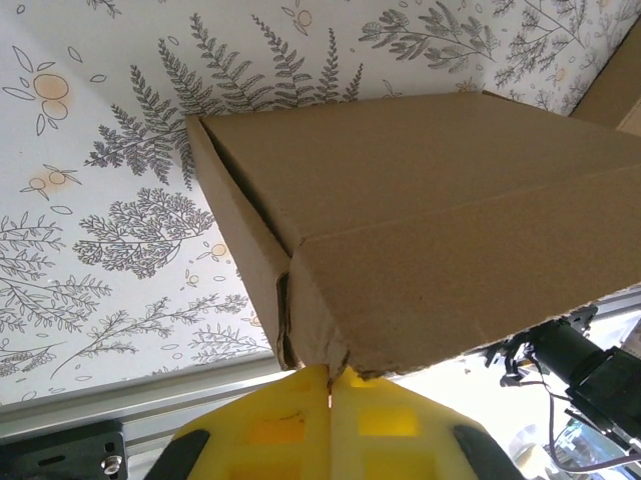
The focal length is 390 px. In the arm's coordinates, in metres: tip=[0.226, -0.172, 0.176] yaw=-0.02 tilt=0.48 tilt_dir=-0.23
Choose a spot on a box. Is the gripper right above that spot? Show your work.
Box: pixel (404, 232)
Where the gripper would land: (292, 321)
Error right in the image ~ 0.034 m
Error up in the image ~ 0.023 m
Image right, in the arm's axes = (cos(yaw), sin(yaw)) = (cos(-0.02), sin(-0.02)) = (1.000, -0.020)
Image up, in the arm's axes = (-sin(yaw), cos(yaw)) = (0.020, 1.000)
Move = error right * image right + error up * image up = 0.034 * (1.000, -0.020) + 0.023 * (0.020, 1.000) = (0.034, 0.022) m
Target = tip + move = (0.226, -0.172) + (0.034, 0.022) = (0.260, -0.150) m
Length of the move = sqrt(0.034**2 + 0.022**2) = 0.040 m
Lined up (within 0.02 m)? 0.040 >= 0.02, so no
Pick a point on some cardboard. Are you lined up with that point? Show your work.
Cardboard: pixel (611, 104)
Where the gripper would land: (292, 321)
Error right in the image ~ 0.319 m
Error up in the image ~ 0.006 m
Image right, in the arm's axes = (cos(yaw), sin(yaw)) = (cos(-0.02), sin(-0.02)) = (1.000, -0.020)
Image up, in the arm's axes = (-sin(yaw), cos(yaw)) = (0.020, 1.000)
Move = error right * image right + error up * image up = 0.319 * (1.000, -0.020) + 0.006 * (0.020, 1.000) = (0.319, 0.000) m
Target = tip + move = (0.226, -0.172) + (0.319, 0.000) = (0.545, -0.172) m
Length of the move = sqrt(0.319**2 + 0.000**2) = 0.319 m
Lined up (within 0.02 m)? 0.319 >= 0.02, so no
